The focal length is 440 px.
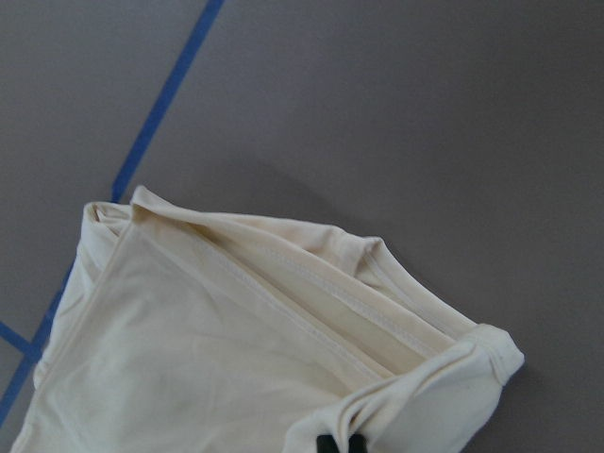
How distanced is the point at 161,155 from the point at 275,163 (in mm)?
79

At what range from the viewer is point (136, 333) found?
27.2 cm

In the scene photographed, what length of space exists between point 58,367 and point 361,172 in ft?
0.765

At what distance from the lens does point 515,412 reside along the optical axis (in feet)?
0.867

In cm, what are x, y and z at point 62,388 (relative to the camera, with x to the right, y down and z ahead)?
(-15.7, 10.7, 28.4)

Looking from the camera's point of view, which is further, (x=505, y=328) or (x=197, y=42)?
(x=197, y=42)

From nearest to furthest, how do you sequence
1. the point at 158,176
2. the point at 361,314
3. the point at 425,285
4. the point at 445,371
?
1. the point at 445,371
2. the point at 361,314
3. the point at 425,285
4. the point at 158,176

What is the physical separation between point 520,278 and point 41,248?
32.0cm

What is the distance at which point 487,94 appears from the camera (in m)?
0.260

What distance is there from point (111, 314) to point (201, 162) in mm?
113

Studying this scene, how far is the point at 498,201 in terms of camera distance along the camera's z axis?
0.857 ft

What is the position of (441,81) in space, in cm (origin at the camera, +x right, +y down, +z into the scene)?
(8.3, -8.7, 26.4)

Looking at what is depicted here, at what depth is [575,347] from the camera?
257mm

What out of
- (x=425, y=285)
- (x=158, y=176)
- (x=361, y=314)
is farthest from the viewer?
(x=158, y=176)

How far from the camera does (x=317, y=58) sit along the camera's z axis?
0.276 meters

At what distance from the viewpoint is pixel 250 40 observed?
0.283 metres

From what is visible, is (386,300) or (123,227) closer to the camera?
(386,300)

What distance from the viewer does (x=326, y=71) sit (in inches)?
10.85

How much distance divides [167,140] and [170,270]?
0.295 feet

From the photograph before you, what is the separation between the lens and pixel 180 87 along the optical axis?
0.958ft

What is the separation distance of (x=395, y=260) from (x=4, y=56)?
31.2cm

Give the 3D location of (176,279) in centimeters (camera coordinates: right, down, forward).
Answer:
(-7.8, 3.4, 26.8)

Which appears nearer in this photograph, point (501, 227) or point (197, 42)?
point (501, 227)
